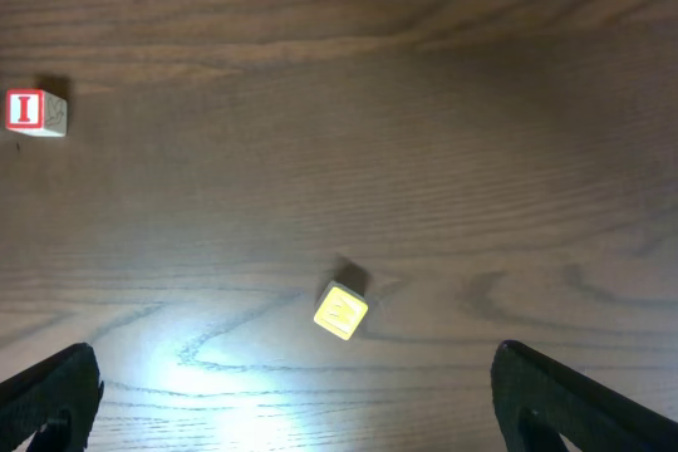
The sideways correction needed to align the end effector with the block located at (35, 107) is 0.193m left.
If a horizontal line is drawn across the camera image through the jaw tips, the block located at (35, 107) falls above it.
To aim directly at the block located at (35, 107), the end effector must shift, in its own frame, up.
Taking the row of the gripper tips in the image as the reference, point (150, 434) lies below it.
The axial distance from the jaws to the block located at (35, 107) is 0.241m.
